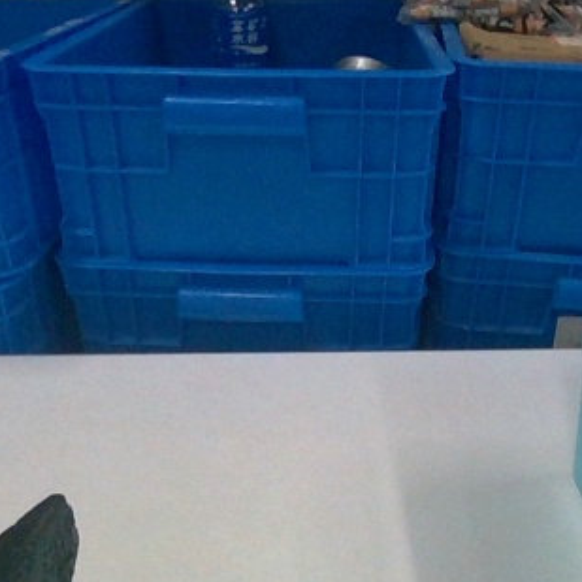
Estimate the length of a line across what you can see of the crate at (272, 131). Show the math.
Physical span ≈ 28.9 cm
Edges: (49, 131), (436, 131)
Apparent span = 436 − 49 = 387 px
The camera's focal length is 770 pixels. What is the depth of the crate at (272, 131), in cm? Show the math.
Distance from the camera = focal length × physical span ÷ apparent span = 770 × 28.9 ÷ 387 = 57.5 cm
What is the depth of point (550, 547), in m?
0.425
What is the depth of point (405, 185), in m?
0.591
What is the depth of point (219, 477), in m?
0.477
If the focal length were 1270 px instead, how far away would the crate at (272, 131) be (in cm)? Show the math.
Distance from the camera = focal length × physical span ÷ apparent span = 1270 × 28.9 ÷ 387 = 94.8 cm
